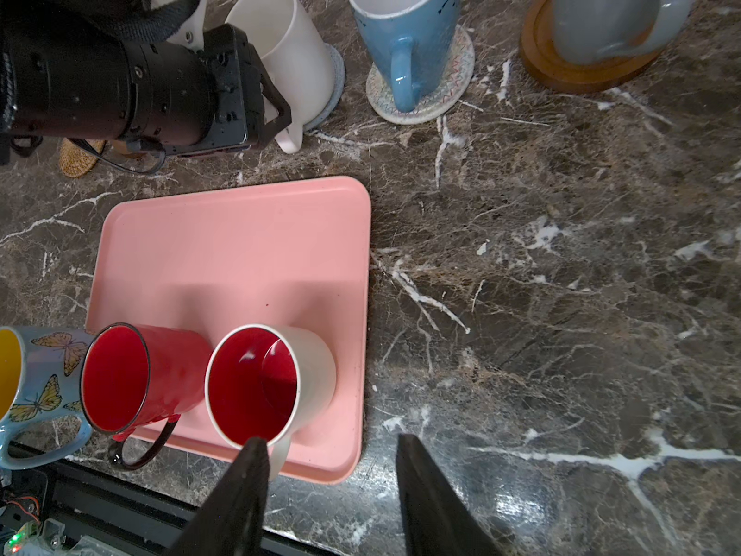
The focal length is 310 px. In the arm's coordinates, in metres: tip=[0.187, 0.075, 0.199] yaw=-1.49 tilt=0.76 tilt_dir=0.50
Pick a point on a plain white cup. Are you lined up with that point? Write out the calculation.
Plain white cup: at (294, 79)
Spot straight below the gripper: (410, 383)
Gap right in the image ≈ -0.082 m
Gap up in the image ≈ 0.260 m
Image right, in the arm's axes = (cos(yaw), sin(yaw)) = (cos(-1.49), sin(-1.49)) = (0.081, -0.997)
Image up, in the arm's axes = (-sin(yaw), cos(yaw)) = (0.997, 0.081)
Move = gap right × image right + gap up × image up = -0.082 × (0.081, -0.997) + 0.260 × (0.997, 0.081) = (0.253, 0.103) m
Goal = tip + move = (0.187, 0.075) + (0.253, 0.103) = (0.440, 0.178) m
Distance to move = √(0.253² + 0.103²) = 0.273 m
Lined up (within 0.02 m)? 0.273 ≥ 0.02, so no
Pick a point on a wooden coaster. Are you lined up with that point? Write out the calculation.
Wooden coaster: at (569, 78)
Spot straight below the gripper: (410, 383)
Gap right in the image ≈ 0.146 m
Gap up in the image ≈ 0.233 m
Image right, in the arm's axes = (cos(yaw), sin(yaw)) = (cos(-1.49), sin(-1.49)) = (0.081, -0.997)
Image up, in the arm's axes = (-sin(yaw), cos(yaw)) = (0.997, 0.081)
Move = gap right × image right + gap up × image up = 0.146 × (0.081, -0.997) + 0.233 × (0.997, 0.081) = (0.244, -0.127) m
Goal = tip + move = (0.187, 0.075) + (0.244, -0.127) = (0.431, -0.052) m
Distance to move = √(0.244² + (-0.127)²) = 0.275 m
Lined up (within 0.02 m)? 0.275 ≥ 0.02, so no
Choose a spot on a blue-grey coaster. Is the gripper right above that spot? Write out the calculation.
Blue-grey coaster: at (312, 124)
Spot straight below the gripper: (410, 383)
Gap right in the image ≈ -0.090 m
Gap up in the image ≈ 0.257 m
Image right, in the arm's axes = (cos(yaw), sin(yaw)) = (cos(-1.49), sin(-1.49)) = (0.081, -0.997)
Image up, in the arm's axes = (-sin(yaw), cos(yaw)) = (0.997, 0.081)
Move = gap right × image right + gap up × image up = -0.090 × (0.081, -0.997) + 0.257 × (0.997, 0.081) = (0.249, 0.111) m
Goal = tip + move = (0.187, 0.075) + (0.249, 0.111) = (0.436, 0.186) m
Distance to move = √(0.249² + 0.111²) = 0.273 m
Lined up (within 0.02 m)? 0.273 ≥ 0.02, so no
